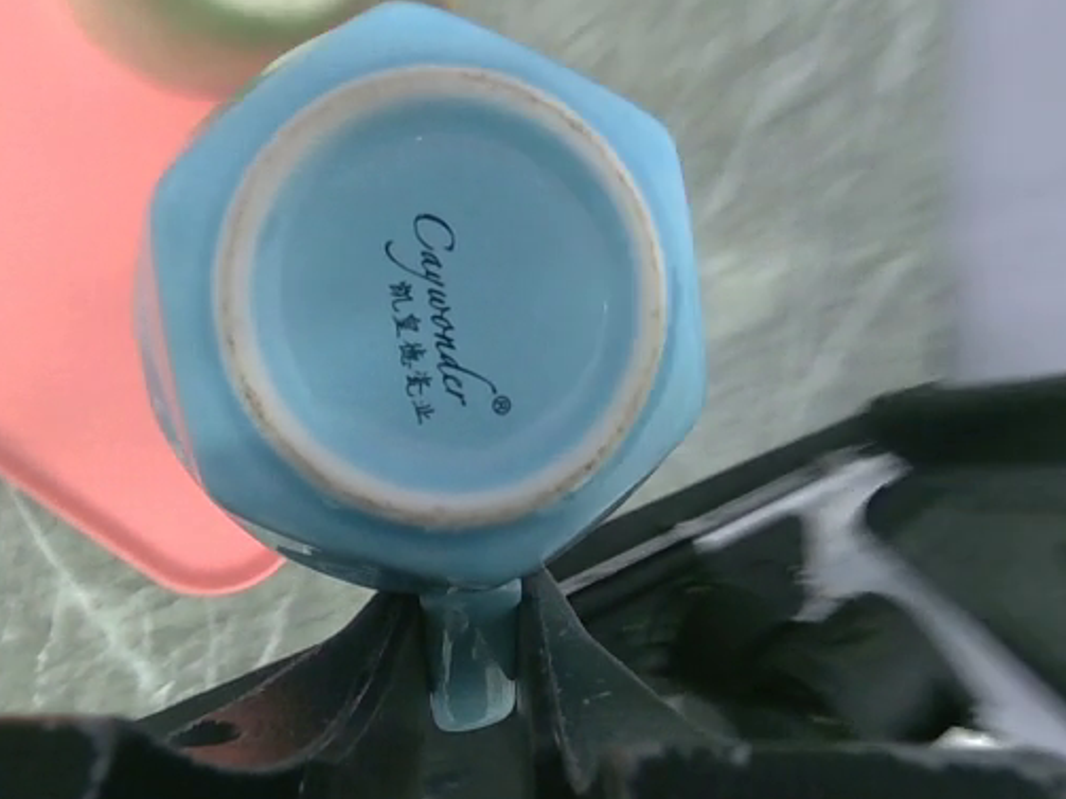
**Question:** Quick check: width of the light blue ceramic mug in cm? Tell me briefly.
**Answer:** roughly 6.3 cm

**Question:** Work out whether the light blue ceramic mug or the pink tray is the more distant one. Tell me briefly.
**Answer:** the pink tray

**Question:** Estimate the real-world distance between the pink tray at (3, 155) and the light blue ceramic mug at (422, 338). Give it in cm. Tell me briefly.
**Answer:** 22.9 cm or so.

